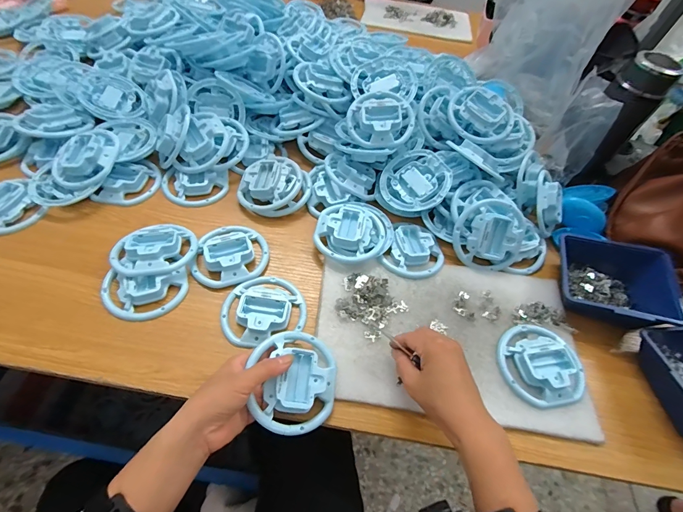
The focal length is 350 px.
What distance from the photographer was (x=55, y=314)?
42.6 centimetres

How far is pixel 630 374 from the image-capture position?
447mm

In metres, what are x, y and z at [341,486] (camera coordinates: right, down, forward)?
(0.000, 0.304, 0.465)

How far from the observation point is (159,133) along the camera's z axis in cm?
55.7

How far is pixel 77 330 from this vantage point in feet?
1.359

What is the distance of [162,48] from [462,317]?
2.211 ft

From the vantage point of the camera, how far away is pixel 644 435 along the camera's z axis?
40.1 cm

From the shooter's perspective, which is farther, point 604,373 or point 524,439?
point 604,373

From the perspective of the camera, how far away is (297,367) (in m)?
0.383

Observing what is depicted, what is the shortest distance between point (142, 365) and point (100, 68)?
56.7 cm

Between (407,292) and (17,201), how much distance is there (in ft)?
1.809

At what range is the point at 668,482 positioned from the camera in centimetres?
37.6

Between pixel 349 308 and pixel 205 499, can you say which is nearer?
pixel 349 308

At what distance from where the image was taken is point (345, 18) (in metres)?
0.912

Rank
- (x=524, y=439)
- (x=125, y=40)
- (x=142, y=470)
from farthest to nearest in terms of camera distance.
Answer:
(x=125, y=40)
(x=524, y=439)
(x=142, y=470)

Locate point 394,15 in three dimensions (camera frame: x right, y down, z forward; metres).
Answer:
(0.145, -0.653, 0.956)

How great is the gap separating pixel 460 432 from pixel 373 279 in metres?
0.217

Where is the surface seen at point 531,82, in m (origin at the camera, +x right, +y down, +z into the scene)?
(0.339, -0.309, 0.630)

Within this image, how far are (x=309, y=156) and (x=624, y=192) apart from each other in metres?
0.498

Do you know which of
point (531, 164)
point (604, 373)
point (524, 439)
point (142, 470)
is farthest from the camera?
point (531, 164)

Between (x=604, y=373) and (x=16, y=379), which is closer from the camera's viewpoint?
(x=604, y=373)

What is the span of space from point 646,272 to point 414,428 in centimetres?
39.8

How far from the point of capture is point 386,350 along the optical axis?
1.406 feet
